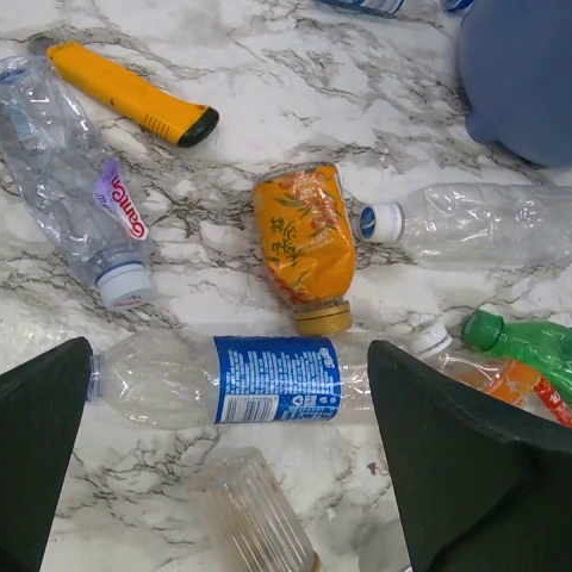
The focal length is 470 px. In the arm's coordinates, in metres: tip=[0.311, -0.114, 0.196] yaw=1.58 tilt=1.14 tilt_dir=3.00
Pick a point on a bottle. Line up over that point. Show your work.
Bottle: at (455, 225)
Where the gripper would land: (171, 376)
Gap right in the image: about 0.216 m
Gap up in the image: about 0.119 m
Image right, in the arm's axes = (cos(yaw), sin(yaw)) = (cos(1.58), sin(1.58)) = (-0.009, 1.000)
Image up, in the arm's axes = (-sin(yaw), cos(yaw)) = (-1.000, -0.009)
Move = gap right * image right + gap up * image up = 0.216 * (-0.009, 1.000) + 0.119 * (-1.000, -0.009) = (-0.121, 0.215) m
New position = tip + move = (0.311, -0.114) + (-0.121, 0.215) = (0.190, 0.101) m
Length of the move = sqrt((-0.121)^2 + 0.215^2) = 0.247 m
Lined up before moving (within 0.02 m)? 0.247 >= 0.02, so no
